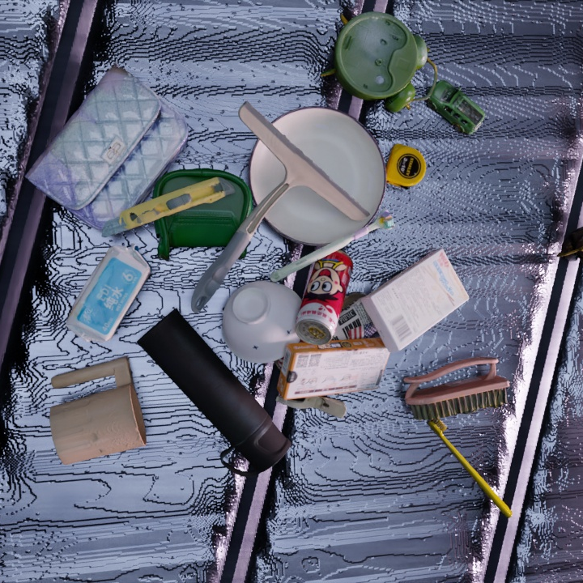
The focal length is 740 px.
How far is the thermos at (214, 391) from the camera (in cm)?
99.2
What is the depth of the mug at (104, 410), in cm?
96.7
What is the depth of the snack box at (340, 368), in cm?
100.7
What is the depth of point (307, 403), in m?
1.019
